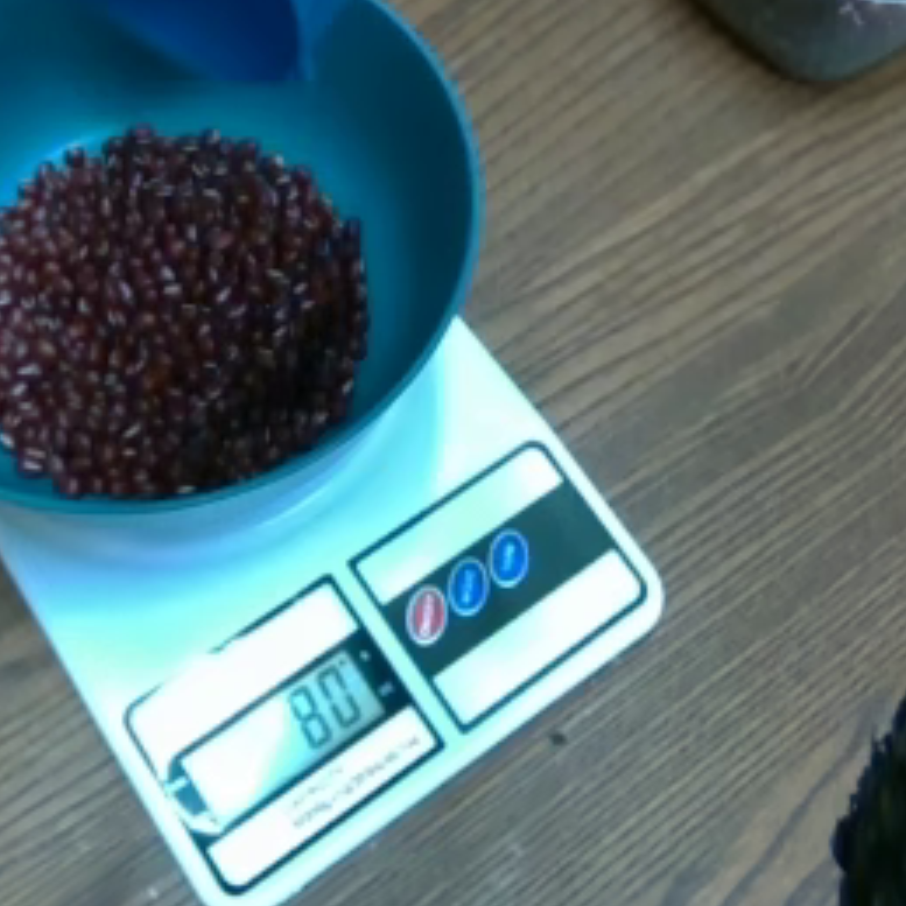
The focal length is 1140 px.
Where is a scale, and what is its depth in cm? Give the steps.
Pixel: (320, 631)
Edges: (97, 718), (563, 449)
Size in the image = √((563 − 97)² + (718 − 449)²) = 538 px
True size ≈ 15.1 cm
Depth = focal length × true size / size in the image = 1140 × 15.1 / 538 = 32.0 cm
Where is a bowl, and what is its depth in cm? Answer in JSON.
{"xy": [1, 78], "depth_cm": 32.5}
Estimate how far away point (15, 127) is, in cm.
33.7
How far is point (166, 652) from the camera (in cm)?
30.8
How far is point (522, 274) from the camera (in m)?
0.384
